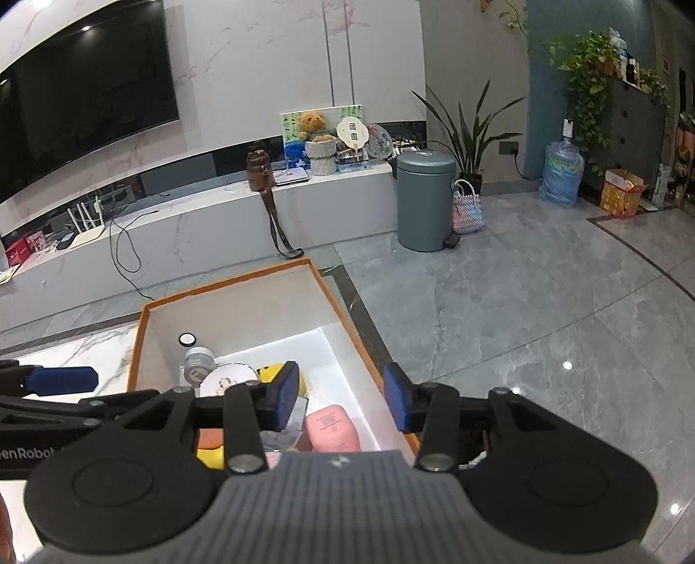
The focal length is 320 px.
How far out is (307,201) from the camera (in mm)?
1365

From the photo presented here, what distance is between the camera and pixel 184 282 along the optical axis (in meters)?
1.36

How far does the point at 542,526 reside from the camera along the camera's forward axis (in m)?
0.04

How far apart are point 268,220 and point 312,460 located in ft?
4.54

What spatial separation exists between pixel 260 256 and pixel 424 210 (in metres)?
0.75

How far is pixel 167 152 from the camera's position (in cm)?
129.2

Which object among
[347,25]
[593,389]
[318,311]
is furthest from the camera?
[347,25]

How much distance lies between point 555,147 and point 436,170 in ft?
3.98

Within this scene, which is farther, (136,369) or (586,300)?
(586,300)

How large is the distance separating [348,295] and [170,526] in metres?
1.15

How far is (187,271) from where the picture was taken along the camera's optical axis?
1385mm

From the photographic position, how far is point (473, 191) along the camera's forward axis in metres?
1.42

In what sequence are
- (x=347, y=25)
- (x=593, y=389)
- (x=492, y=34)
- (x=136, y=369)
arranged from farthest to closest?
(x=492, y=34) > (x=347, y=25) > (x=593, y=389) > (x=136, y=369)

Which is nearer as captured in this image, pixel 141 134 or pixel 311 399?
pixel 311 399

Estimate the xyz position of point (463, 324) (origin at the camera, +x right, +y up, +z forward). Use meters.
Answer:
(0.393, -0.108, 1.013)

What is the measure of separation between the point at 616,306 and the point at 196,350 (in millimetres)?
1395

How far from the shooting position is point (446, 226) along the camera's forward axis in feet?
4.41

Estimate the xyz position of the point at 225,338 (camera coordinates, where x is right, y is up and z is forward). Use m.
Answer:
(-0.155, -0.062, 0.407)

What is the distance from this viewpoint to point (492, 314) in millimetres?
1031

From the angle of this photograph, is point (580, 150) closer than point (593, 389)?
No

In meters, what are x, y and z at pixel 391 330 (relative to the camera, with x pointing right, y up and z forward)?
(0.153, -0.126, 1.027)

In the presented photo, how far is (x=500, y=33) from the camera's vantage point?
1.26 m

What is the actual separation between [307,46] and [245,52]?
0.932 feet
